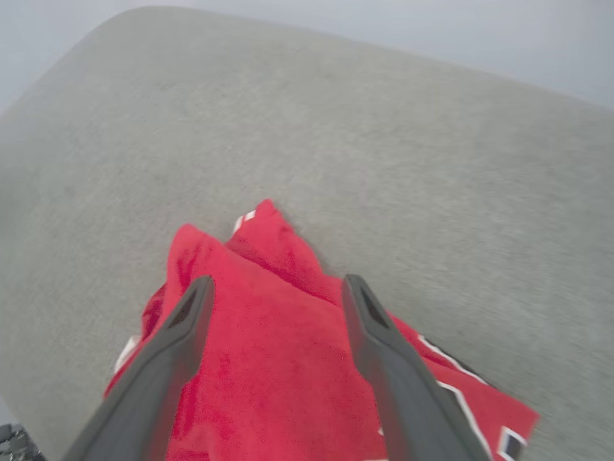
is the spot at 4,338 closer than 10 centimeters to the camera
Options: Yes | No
No
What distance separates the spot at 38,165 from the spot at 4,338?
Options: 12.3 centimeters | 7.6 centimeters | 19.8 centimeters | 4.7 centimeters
19.8 centimeters
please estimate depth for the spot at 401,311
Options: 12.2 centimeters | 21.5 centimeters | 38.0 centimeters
21.5 centimeters
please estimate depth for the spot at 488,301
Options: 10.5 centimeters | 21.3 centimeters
21.3 centimeters
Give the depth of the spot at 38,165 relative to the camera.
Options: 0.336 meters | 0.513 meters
0.336 meters
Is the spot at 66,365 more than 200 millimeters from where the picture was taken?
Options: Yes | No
Yes
